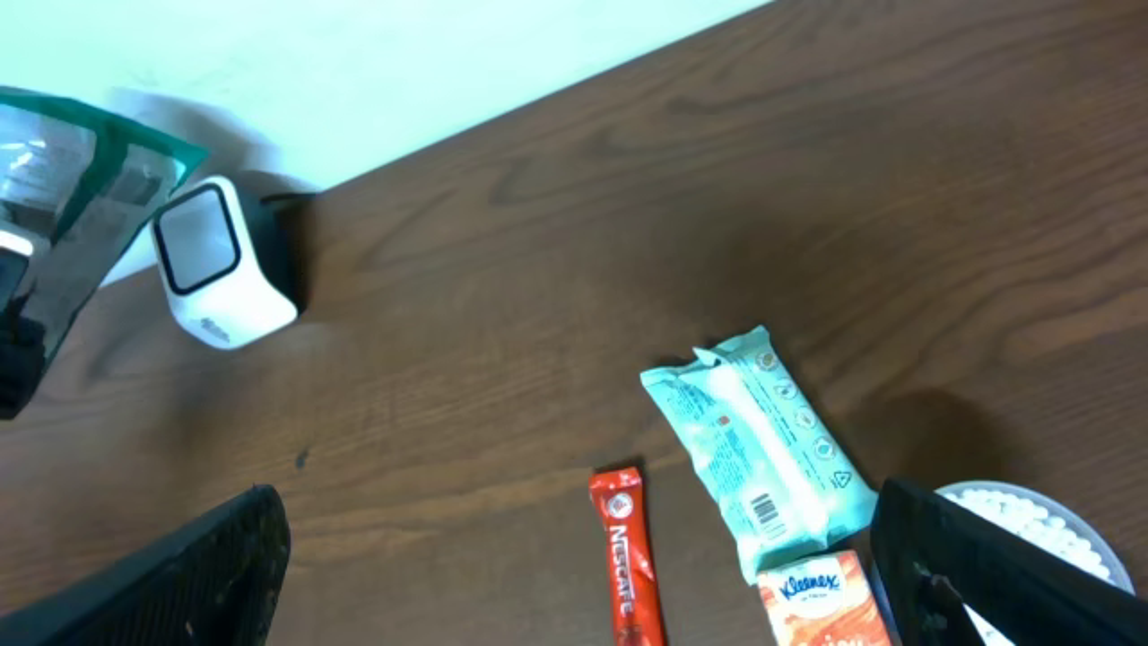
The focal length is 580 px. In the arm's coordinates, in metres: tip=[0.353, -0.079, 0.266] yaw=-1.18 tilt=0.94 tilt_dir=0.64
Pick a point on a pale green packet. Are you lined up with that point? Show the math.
Pale green packet: at (791, 492)
Where the gripper would land if lowered vertically: (722, 594)
Offset right in the picture: about 0.043 m
Offset up in the picture: about 0.050 m
Picture right, in the arm's axes = (cos(yaw), sin(yaw)) = (cos(-1.18), sin(-1.18)) = (0.381, -0.925)
Picture up, in the arm's axes = (-sin(yaw), cos(yaw)) = (0.925, 0.381)
Move = offset right * picture right + offset up * picture up = 0.043 * (0.381, -0.925) + 0.050 * (0.925, 0.381) = (0.063, -0.021) m
Goal = tip + move = (0.353, -0.079) + (0.063, -0.021) = (0.416, -0.100) m
Distance to move = sqrt(0.063^2 + (-0.021)^2) = 0.066 m
Lined up (within 0.02 m)? 0.066 >= 0.02, so no
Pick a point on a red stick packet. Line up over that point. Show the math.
Red stick packet: at (616, 485)
Where the gripper would land if lowered vertically: (722, 594)
Offset right in the picture: about -0.059 m
Offset up in the picture: about 0.062 m
Picture right, in the arm's axes = (cos(yaw), sin(yaw)) = (cos(-1.18), sin(-1.18)) = (0.381, -0.925)
Picture up, in the arm's axes = (-sin(yaw), cos(yaw)) = (0.925, 0.381)
Move = offset right * picture right + offset up * picture up = -0.059 * (0.381, -0.925) + 0.062 * (0.925, 0.381) = (0.035, 0.078) m
Goal = tip + move = (0.353, -0.079) + (0.035, 0.078) = (0.388, -0.001) m
Distance to move = sqrt(0.035^2 + 0.078^2) = 0.085 m
Lined up already (within 0.02 m)? 0.085 >= 0.02, so no
